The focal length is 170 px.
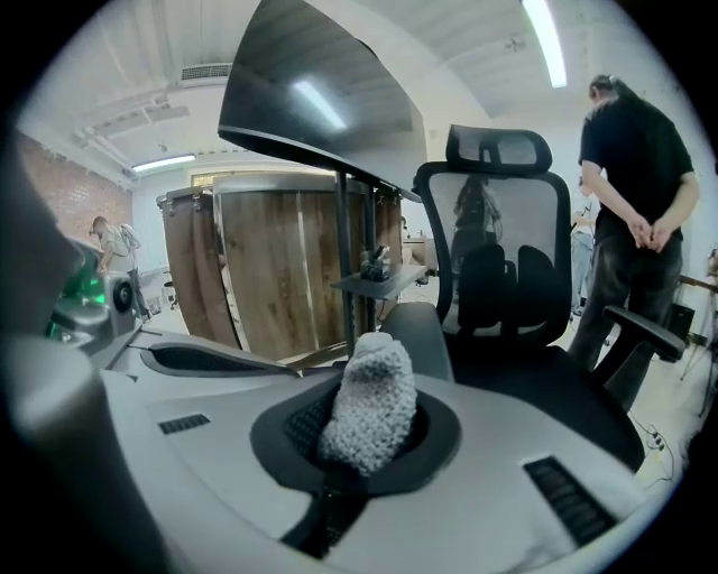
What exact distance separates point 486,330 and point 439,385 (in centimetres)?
52.0

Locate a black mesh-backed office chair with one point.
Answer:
(504, 270)

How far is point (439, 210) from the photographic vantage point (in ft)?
1.437

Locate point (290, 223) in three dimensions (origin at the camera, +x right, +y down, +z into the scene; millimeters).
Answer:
(-327, -283, 730)

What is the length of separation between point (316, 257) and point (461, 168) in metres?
0.700

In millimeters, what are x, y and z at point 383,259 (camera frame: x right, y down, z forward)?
(85, -92, 620)

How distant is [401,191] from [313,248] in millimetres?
532

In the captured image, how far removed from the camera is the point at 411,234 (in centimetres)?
331.6

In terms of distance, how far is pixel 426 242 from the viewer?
3034mm

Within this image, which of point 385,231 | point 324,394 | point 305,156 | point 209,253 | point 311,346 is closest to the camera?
point 324,394

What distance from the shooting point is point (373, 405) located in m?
0.070

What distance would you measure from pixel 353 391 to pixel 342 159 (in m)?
0.553

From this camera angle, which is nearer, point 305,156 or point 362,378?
point 362,378

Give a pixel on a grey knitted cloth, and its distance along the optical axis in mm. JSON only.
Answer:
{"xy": [371, 404], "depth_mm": 71}

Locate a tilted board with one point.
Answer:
(325, 101)

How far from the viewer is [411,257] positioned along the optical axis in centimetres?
304.2

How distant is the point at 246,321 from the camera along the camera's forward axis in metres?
0.696

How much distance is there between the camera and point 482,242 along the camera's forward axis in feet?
1.312

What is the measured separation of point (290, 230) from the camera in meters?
0.736
